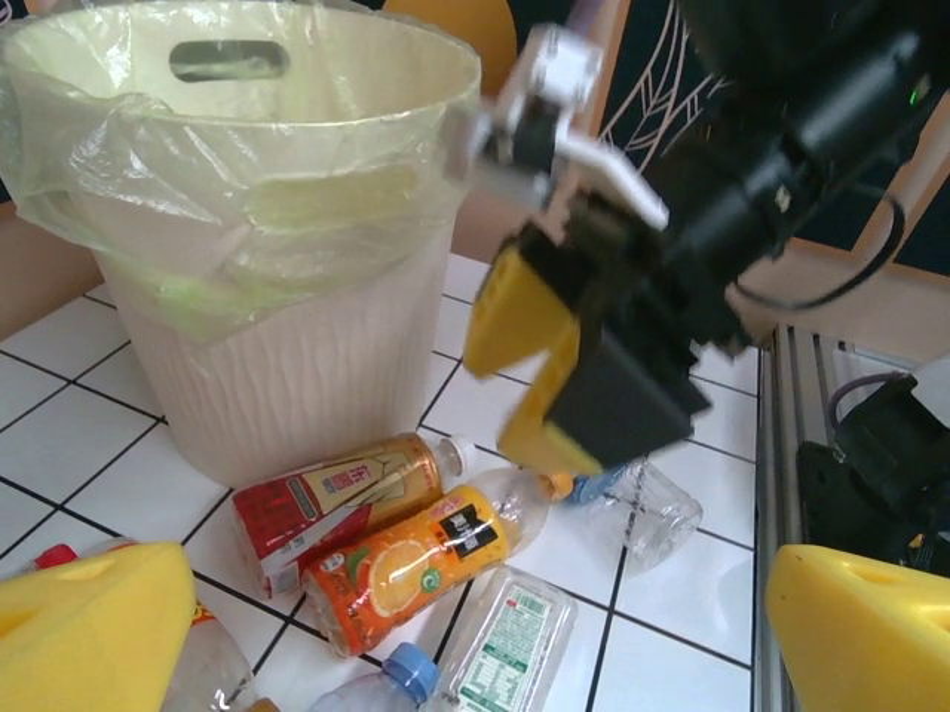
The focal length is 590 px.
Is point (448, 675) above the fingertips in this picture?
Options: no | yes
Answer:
no
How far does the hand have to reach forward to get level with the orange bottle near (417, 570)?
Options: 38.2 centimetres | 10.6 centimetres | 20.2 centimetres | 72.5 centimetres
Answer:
20.2 centimetres
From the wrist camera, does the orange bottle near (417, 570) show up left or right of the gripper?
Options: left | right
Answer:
left
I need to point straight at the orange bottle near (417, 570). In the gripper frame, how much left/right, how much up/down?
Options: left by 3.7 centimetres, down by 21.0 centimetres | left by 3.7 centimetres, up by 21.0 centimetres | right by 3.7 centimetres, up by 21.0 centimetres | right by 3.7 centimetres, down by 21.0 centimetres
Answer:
left by 3.7 centimetres, down by 21.0 centimetres
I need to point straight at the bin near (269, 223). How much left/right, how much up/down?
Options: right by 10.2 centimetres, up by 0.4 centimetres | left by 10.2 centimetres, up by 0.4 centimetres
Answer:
left by 10.2 centimetres, up by 0.4 centimetres
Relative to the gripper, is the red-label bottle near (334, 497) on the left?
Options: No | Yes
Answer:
Yes
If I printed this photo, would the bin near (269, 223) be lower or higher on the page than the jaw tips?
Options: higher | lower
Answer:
higher
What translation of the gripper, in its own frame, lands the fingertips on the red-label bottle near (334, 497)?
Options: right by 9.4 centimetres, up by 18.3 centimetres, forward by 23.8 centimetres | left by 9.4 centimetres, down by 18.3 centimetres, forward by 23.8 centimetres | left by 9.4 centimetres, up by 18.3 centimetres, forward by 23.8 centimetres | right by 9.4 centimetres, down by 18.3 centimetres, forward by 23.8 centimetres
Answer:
left by 9.4 centimetres, down by 18.3 centimetres, forward by 23.8 centimetres
